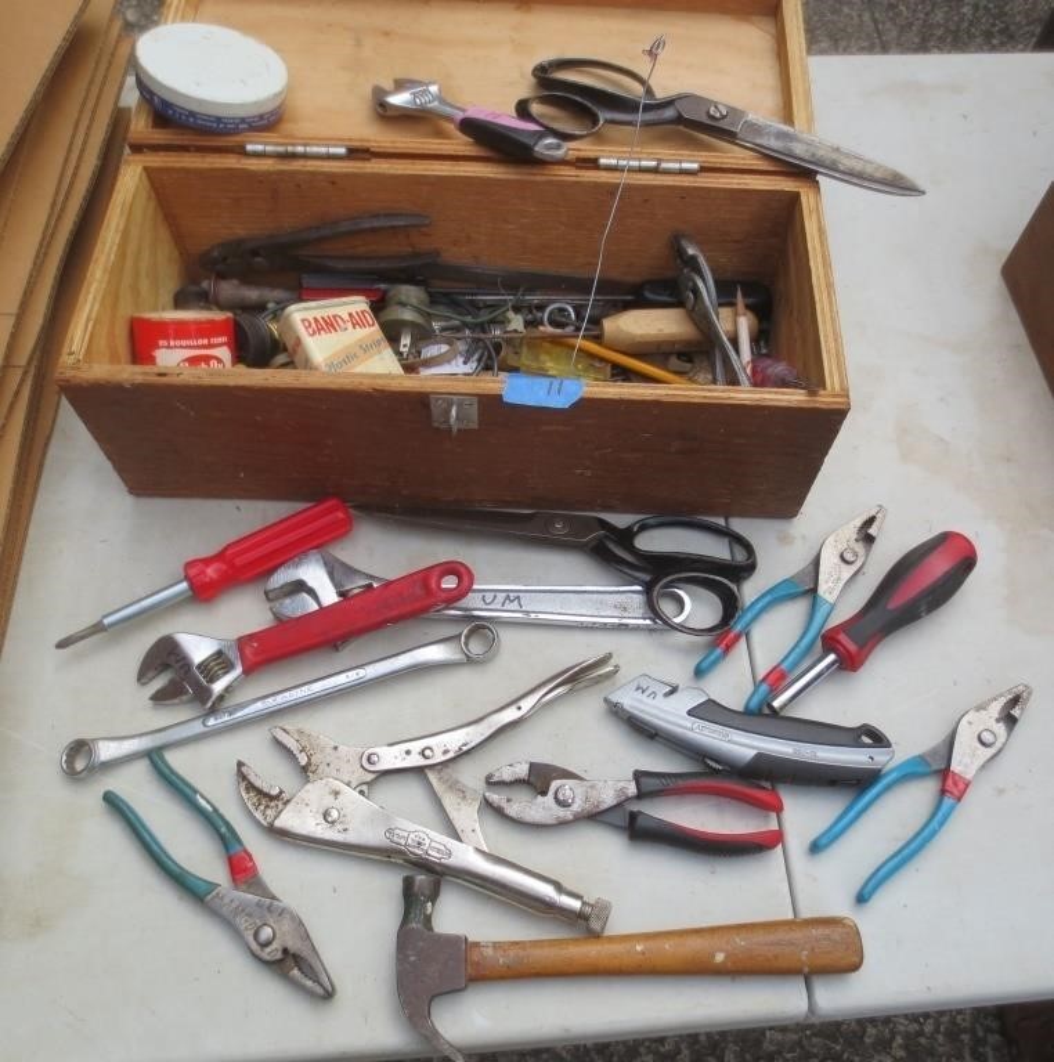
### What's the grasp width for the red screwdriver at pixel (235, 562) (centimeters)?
About 2.6 cm.

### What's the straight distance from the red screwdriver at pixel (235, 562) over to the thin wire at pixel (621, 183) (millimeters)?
About 364 mm.

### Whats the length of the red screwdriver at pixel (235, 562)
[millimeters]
About 209 mm.

